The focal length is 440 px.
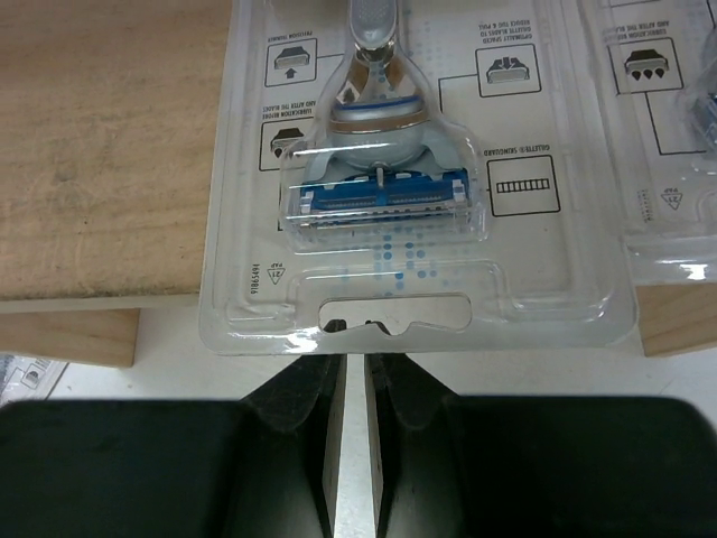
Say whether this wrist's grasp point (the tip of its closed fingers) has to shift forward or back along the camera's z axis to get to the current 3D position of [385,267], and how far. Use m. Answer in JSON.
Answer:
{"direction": "back", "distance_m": 0.040}

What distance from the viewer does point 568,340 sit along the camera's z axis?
100 millimetres

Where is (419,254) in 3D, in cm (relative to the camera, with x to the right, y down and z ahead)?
(1.5, -0.3, 10.8)

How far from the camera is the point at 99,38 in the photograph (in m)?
0.151

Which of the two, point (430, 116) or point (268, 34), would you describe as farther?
point (268, 34)

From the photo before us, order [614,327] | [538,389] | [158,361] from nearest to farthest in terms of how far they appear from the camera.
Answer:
[614,327], [538,389], [158,361]

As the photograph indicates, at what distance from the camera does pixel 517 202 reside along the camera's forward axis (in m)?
0.109

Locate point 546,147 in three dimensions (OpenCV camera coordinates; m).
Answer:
(0.048, -0.031, 0.112)

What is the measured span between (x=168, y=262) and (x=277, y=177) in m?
0.038

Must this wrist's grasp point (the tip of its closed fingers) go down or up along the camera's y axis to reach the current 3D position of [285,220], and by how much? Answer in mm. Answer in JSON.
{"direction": "up", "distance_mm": 31}

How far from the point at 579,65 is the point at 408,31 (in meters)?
0.049

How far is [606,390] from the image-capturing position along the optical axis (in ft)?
0.940

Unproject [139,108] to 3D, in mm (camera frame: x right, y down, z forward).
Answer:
(-69, -50, 138)

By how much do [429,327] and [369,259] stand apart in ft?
0.073

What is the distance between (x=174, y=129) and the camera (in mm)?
133

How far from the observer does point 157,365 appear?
0.339 meters

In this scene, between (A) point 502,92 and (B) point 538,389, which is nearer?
(A) point 502,92

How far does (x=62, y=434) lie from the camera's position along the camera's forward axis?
0.105ft

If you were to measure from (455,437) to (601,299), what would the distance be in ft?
0.276

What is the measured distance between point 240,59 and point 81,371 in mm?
315

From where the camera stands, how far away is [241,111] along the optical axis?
0.130 m

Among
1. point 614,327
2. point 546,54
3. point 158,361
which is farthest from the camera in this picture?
point 158,361

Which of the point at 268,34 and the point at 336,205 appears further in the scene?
the point at 268,34

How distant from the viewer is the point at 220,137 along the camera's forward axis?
0.421 feet

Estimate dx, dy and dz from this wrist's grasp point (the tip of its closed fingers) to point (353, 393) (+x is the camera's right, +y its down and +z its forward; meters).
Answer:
(0.001, 0.070, 0.161)

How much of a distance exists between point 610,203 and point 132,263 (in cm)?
12.5

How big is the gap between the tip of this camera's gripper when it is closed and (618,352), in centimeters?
23.2
